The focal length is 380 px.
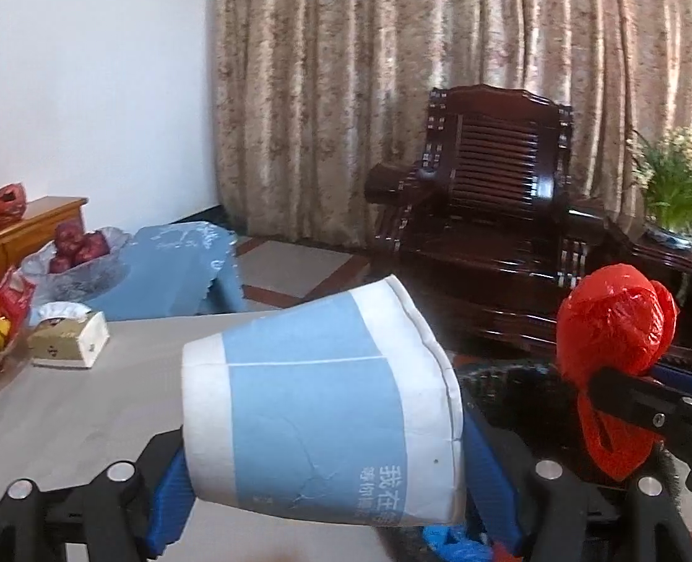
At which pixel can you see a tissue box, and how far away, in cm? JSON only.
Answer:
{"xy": [69, 341], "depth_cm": 43.0}

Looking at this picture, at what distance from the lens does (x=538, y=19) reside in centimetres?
134.8

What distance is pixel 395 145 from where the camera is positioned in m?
1.953

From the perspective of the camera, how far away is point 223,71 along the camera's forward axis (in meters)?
2.173

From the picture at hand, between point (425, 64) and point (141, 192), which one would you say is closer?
point (425, 64)

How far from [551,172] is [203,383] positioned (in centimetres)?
176.4

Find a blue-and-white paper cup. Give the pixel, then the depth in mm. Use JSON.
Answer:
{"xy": [319, 418], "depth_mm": 88}

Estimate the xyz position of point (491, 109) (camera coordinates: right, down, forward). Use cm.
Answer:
(68.0, -80.1, 155.5)

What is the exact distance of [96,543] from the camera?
0.046 meters

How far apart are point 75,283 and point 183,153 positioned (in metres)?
1.939

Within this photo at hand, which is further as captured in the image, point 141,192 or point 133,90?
point 141,192

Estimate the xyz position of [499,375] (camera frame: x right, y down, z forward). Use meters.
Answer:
(0.190, 0.115, 0.431)

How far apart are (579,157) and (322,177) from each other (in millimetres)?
1424

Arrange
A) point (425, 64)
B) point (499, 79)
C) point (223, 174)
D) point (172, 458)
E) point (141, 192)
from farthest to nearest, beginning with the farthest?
point (223, 174) > point (141, 192) > point (425, 64) > point (499, 79) > point (172, 458)

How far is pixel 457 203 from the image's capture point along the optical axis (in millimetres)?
1683

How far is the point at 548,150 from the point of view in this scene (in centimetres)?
146.8

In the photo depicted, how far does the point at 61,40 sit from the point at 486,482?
7.228ft

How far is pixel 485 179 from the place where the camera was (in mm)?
1627

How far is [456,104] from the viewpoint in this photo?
63.63 inches
